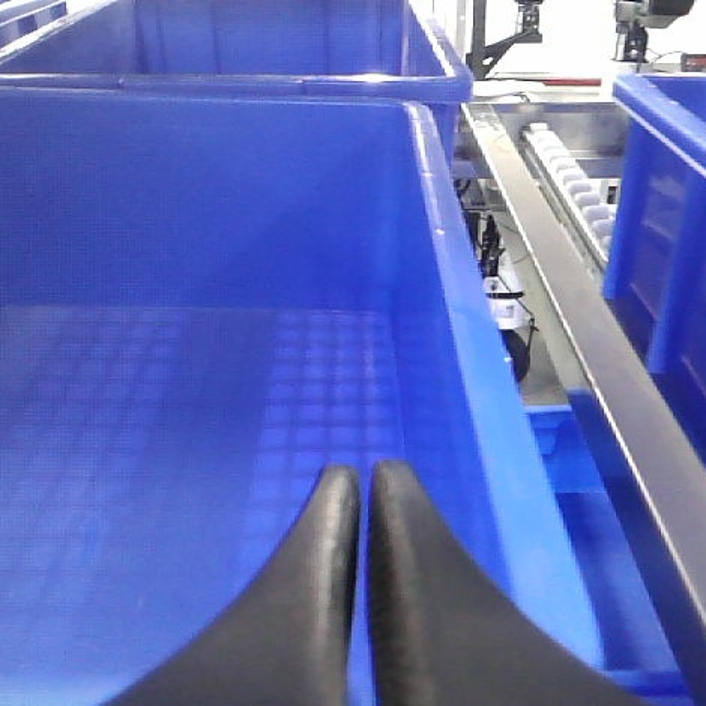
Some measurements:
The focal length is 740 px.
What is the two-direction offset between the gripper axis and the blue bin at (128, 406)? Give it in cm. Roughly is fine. Left: 14 cm, then down: 14 cm.
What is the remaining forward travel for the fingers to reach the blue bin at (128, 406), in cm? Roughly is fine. 31 cm.
